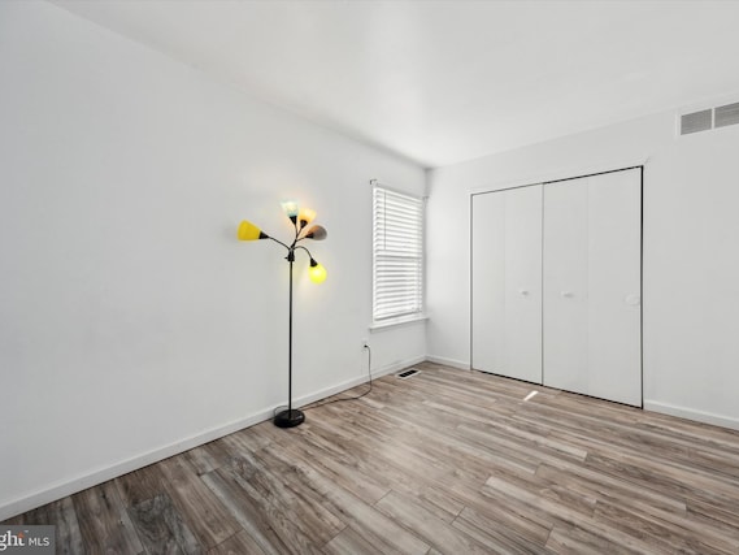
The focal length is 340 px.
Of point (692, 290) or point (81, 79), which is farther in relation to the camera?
point (692, 290)

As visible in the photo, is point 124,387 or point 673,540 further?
point 124,387

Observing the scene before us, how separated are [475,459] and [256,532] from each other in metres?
1.40

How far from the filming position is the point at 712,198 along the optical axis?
8.70 feet

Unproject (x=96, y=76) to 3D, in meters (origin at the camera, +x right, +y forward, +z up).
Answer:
(-1.62, 2.06, 1.20)

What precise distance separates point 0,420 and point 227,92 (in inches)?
96.3

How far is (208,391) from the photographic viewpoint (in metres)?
2.54

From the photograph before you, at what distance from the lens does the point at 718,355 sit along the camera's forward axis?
2.65 m

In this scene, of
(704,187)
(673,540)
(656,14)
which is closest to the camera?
(673,540)

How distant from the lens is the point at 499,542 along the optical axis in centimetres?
156

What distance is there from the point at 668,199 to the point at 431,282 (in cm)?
259

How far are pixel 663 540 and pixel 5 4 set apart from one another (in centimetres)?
421

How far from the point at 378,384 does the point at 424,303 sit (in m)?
1.39

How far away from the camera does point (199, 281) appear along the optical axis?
8.17 feet

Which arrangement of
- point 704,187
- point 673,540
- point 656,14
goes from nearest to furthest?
1. point 673,540
2. point 656,14
3. point 704,187

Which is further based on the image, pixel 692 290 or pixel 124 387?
pixel 692 290

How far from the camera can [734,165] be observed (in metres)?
2.56

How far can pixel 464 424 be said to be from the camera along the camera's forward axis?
2762 millimetres

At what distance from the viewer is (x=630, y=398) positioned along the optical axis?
10.0 ft

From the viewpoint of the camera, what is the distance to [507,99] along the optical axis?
275 cm

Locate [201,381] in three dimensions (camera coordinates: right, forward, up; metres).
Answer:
(-1.22, 2.51, -0.76)

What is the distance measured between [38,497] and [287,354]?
1.64 m

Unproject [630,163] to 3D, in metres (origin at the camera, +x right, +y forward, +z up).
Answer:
(2.44, 3.05, 1.07)
